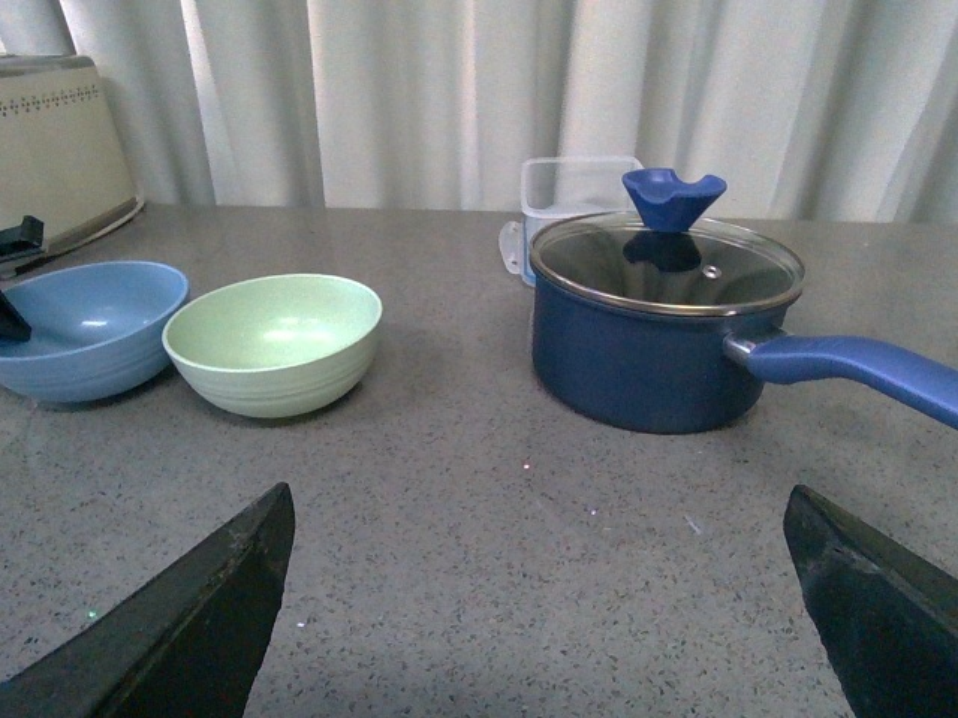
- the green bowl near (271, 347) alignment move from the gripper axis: left by 16.3 cm; down by 13.9 cm
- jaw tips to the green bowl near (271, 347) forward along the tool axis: 31.2 cm
